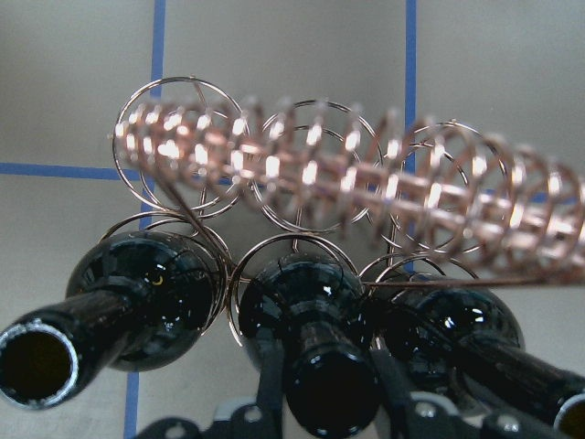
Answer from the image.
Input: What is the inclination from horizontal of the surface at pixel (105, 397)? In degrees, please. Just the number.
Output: 0
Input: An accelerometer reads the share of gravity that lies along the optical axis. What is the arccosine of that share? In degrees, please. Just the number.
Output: 5
